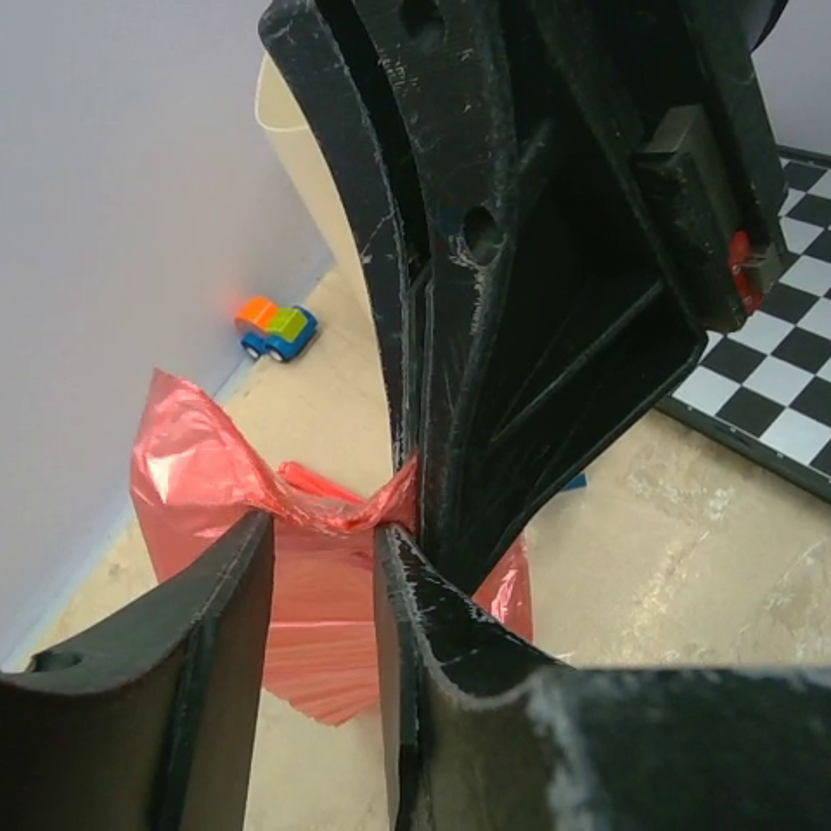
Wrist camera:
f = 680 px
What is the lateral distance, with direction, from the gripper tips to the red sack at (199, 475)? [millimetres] 29 mm left.
